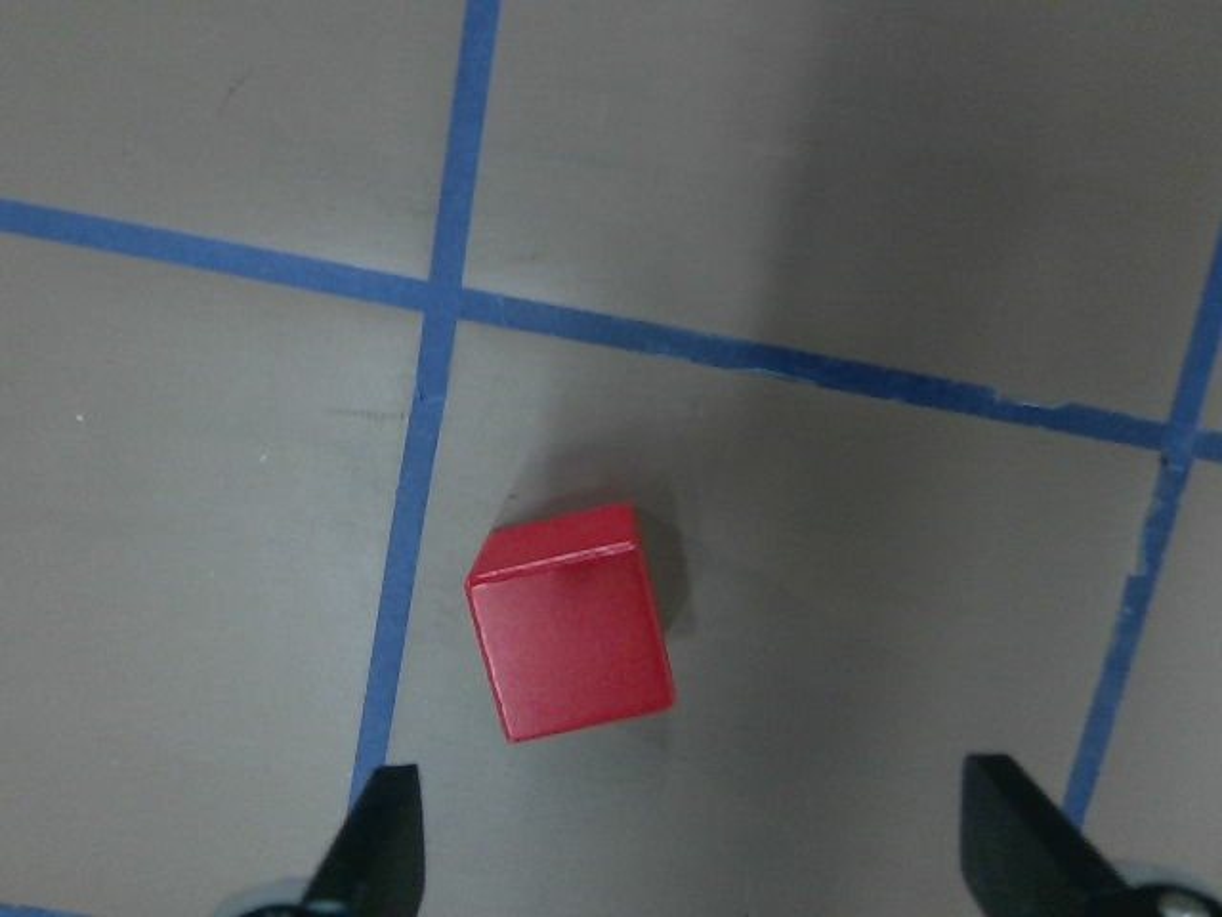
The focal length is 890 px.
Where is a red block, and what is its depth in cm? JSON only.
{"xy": [558, 587], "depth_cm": 22.2}
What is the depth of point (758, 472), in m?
0.272
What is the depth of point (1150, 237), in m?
0.261
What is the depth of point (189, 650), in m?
0.278
